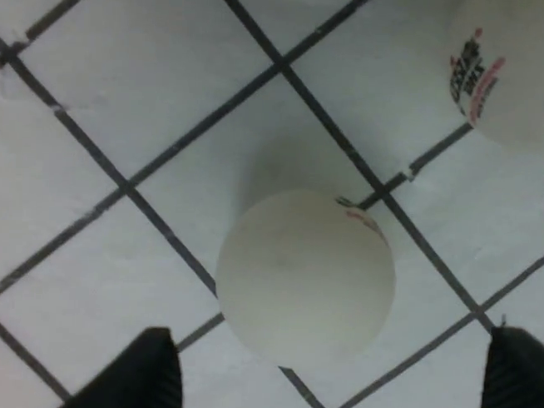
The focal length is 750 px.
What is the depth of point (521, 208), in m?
0.184
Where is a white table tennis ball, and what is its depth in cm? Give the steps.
Position in the image: (305, 276)
Edges: (223, 246), (387, 316)
Apparent size = sqrt((387 - 223)^2 + (316 - 246)^2) = 178 px
Physical size ≈ 3.8 cm
Distance from the camera = focal length * physical size / apparent size = 750 * 3.8 / 178 = 16.0 cm
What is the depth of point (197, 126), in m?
0.176
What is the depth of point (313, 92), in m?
0.175
